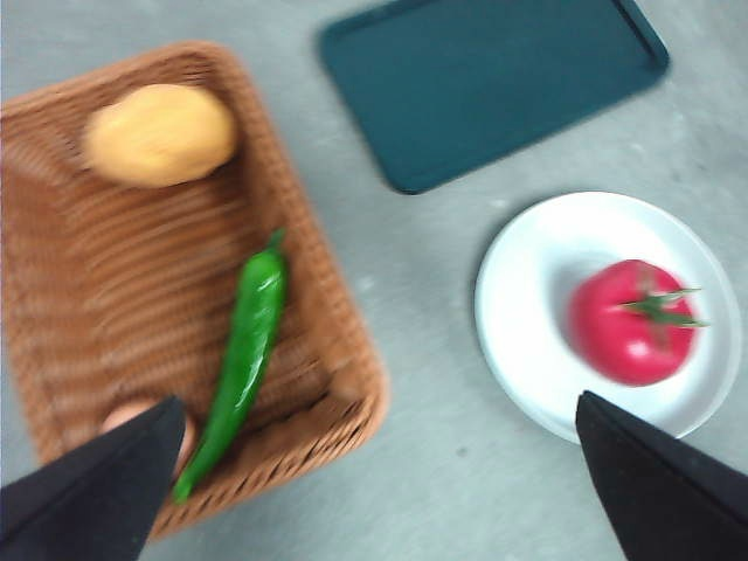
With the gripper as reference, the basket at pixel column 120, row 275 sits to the left.
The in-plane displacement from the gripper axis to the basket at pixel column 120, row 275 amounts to 18.9 centimetres to the left and 5.9 centimetres down.
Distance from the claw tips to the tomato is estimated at 26.9 centimetres.
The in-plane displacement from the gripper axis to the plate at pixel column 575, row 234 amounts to 14.7 centimetres to the right and 3.8 centimetres down.
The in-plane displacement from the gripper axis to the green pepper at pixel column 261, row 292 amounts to 8.1 centimetres to the left and 5.8 centimetres down.
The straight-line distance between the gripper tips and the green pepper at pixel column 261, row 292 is 24.0 centimetres.
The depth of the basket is 38.3 centimetres.
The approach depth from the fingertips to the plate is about 29.0 centimetres.
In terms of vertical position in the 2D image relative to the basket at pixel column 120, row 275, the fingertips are further down.
